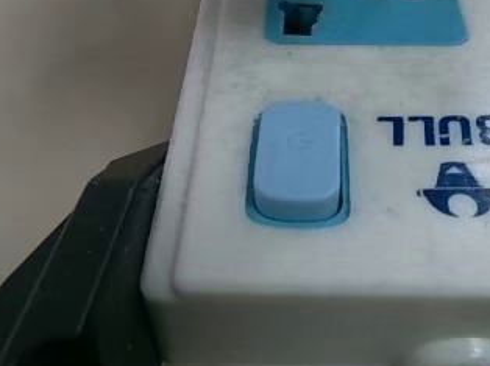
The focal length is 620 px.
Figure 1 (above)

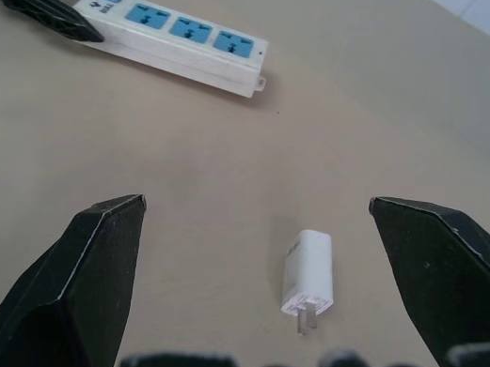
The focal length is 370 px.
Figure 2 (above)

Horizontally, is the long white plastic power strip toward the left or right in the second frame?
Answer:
left
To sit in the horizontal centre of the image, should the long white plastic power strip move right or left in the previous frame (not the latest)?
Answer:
left
